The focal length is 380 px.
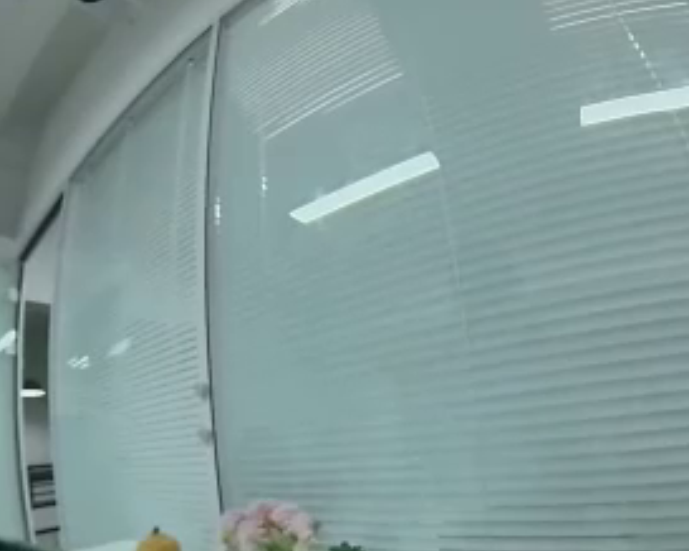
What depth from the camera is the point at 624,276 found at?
16.56 inches

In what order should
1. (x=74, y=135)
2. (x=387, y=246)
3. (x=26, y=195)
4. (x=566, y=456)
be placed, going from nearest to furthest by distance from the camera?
(x=566, y=456) → (x=387, y=246) → (x=74, y=135) → (x=26, y=195)

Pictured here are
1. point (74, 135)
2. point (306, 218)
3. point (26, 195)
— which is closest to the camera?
point (306, 218)

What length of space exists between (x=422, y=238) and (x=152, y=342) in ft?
2.469

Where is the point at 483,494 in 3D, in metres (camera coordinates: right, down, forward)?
(0.188, 0.276, 0.422)

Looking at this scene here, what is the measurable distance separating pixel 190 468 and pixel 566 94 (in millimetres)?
997

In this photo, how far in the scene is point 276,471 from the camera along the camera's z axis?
24.29 inches

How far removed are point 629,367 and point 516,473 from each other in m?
0.194

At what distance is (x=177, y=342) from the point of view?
0.877 m

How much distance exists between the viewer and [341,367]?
60.4 centimetres

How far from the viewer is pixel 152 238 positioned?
1.081m

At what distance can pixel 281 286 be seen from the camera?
732 millimetres

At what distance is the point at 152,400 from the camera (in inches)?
34.92

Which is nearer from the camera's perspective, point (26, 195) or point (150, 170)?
point (150, 170)

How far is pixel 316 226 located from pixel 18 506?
242.7cm

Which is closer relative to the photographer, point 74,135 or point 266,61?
point 266,61

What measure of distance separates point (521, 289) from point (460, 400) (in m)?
0.170

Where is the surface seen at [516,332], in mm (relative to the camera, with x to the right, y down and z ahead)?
(225, 65, 473)

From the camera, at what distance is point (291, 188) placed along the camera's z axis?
0.796 metres

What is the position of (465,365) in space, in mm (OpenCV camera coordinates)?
(166, 116, 495)

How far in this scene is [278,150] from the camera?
0.857 meters

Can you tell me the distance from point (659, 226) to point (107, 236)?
1.529m

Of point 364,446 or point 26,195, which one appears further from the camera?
point 26,195
